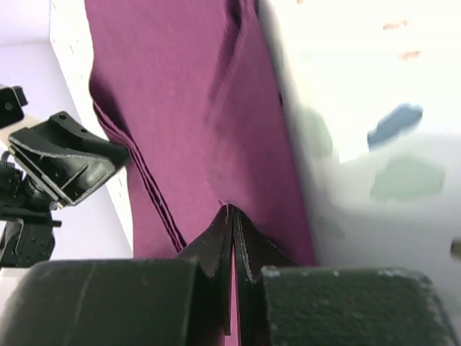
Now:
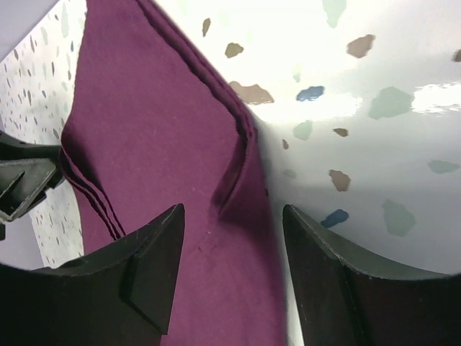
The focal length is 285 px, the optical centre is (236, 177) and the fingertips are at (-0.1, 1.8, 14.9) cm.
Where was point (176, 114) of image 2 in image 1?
[170, 23]
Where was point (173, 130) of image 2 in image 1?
[171, 48]
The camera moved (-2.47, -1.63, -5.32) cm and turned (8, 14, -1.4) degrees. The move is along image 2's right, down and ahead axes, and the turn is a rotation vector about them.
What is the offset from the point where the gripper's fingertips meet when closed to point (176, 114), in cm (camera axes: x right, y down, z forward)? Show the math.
Match in image 1: (170, 23)
Lens distortion: small
Without the rotation = (170, 23) rotated by (-8, -14, 1.4) degrees = (101, 58)
Disparity in x = 101 − 176 = -75 px
Pixels from centre = 101 − 236 = -135 px
Depth = (focal length × move right − pixels from centre × move ahead) / disparity = (285 × (-2.47) − (-135) × (-5.32)) / (-75) = (-703.95 − 718.2) / (-75) = -1422.15 / (-75) = 19.0 cm
Right of the camera = (x − centre x) × depth / focal length = (176 − 236) × 19.0 / 285 = -4.0 cm
Down from the camera = (y − centre y) × depth / focal length = (114 − 177) × 19.0 / 285 = -4.2 cm
From the fingertips = (right, down, depth) − fingertips = (-4.0, -4.2, 19.0) − (-0.1, 1.8, 14.9) = (-3.9, -6.0, 4.1) cm
Would closing now pinch that exact spot? no
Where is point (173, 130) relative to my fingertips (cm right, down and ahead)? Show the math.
Match in image 1: (171, 48)
Lens distortion: small
Without the rotation = (171, 48) rotated by (-8, -14, 1.4) degrees = (101, 82)
Disparity in x = 101 − 173 = -72 px
Pixels from centre = 101 − 236 = -135 px
Depth = (focal length × move right − pixels from centre × move ahead) / disparity = (285 × (-2.47) − (-135) × (-5.32)) / (-72) = (-703.95 − 718.2) / (-72) = -1422.15 / (-72) = 19.8 cm
Right of the camera = (x − centre x) × depth / focal length = (173 − 236) × 19.8 / 285 = -4.4 cm
Down from the camera = (y − centre y) × depth / focal length = (130 − 177) × 19.8 / 285 = -3.3 cm
From the fingertips = (right, down, depth) − fingertips = (-4.4, -3.3, 19.8) − (-0.1, 1.8, 14.9) = (-4.3, -5.1, 4.9) cm
Would closing now pinch that exact spot? no
